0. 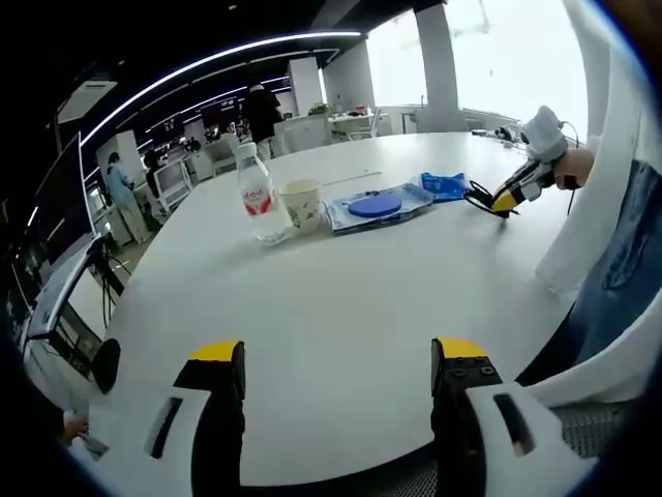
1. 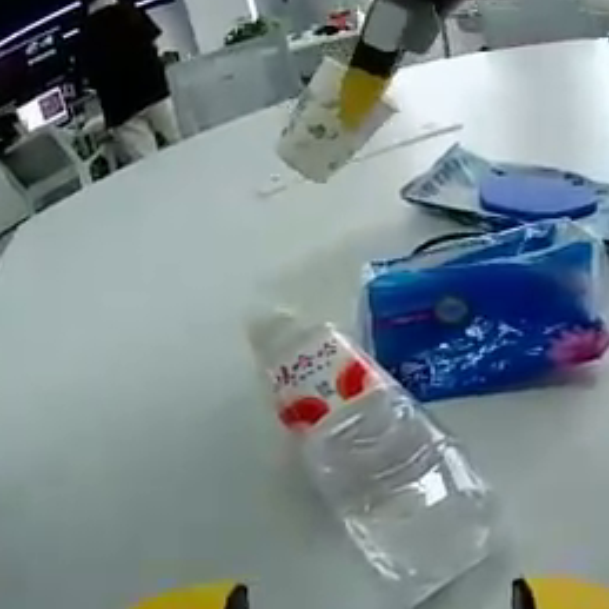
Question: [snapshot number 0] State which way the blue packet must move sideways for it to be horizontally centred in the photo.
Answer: left

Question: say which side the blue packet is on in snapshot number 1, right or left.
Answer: right

